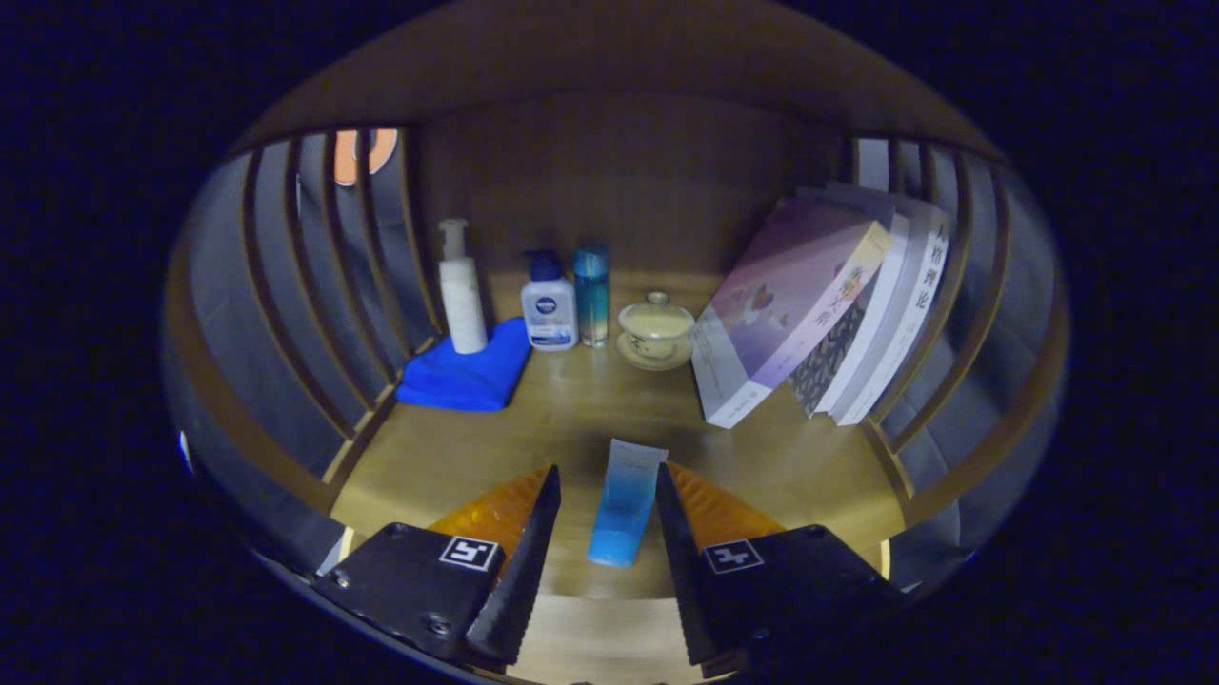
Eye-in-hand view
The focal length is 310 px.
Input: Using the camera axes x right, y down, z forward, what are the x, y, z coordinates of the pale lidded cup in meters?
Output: [0.037, -0.021, 0.309]
